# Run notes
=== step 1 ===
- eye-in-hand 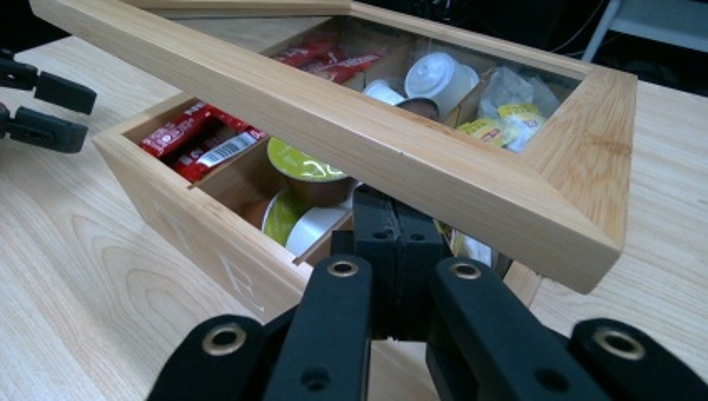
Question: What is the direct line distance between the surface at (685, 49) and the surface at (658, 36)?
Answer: Around 46.0 centimetres, point to point.

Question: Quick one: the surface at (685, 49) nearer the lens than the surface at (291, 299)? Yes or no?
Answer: No

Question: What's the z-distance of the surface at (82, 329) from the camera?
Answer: I'd say 20.1 centimetres.

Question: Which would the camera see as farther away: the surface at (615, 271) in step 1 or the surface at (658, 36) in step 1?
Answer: My answer is the surface at (658, 36) in step 1.

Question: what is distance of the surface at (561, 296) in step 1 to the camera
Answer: Close to 21.3 centimetres.

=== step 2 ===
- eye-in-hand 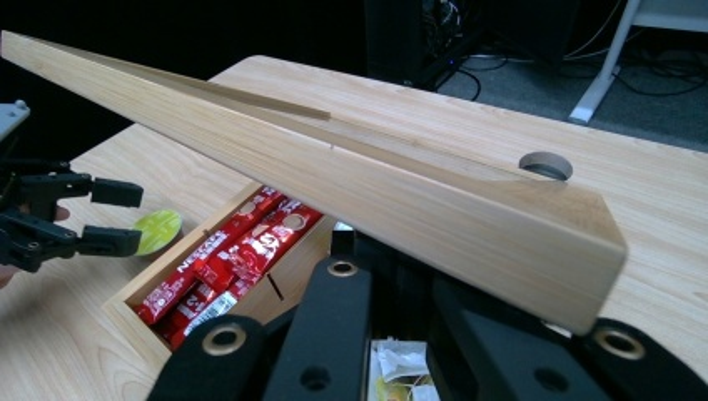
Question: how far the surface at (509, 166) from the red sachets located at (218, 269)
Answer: The distance is about 29.7 centimetres.

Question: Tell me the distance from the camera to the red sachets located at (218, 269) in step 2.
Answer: The red sachets located at (218, 269) in step 2 sits about 23.6 centimetres away.

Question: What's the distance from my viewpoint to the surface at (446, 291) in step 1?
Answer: Looks like 6.7 centimetres.

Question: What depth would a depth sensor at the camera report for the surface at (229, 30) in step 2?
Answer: It's roughly 107.6 centimetres from the lens.

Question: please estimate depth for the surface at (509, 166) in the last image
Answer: The surface at (509, 166) in the last image sits about 37.5 centimetres away.

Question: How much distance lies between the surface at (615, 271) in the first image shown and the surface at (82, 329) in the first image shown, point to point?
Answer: Approximately 31.7 centimetres.

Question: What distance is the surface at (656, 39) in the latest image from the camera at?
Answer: About 165.3 centimetres.

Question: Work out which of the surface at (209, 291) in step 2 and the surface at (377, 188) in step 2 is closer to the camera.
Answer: Should be the surface at (377, 188) in step 2.

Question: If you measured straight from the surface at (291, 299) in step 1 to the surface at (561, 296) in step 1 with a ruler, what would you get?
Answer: Approximately 16.4 centimetres.

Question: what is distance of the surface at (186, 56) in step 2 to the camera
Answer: It's roughly 99.9 centimetres from the lens.

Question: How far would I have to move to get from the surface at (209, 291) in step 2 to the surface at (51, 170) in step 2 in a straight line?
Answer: Close to 19.5 centimetres.

